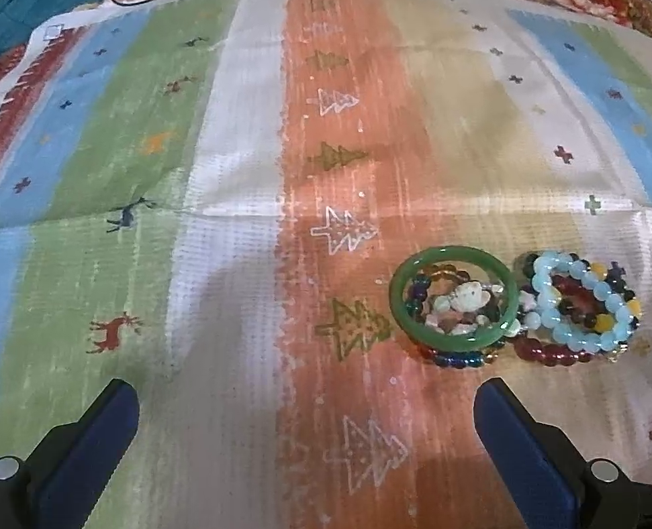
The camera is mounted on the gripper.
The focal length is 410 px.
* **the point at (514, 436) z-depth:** 9 cm
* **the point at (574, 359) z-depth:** 21 cm
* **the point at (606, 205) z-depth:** 27 cm
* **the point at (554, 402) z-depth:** 20 cm
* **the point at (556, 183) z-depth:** 28 cm
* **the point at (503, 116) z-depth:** 32 cm
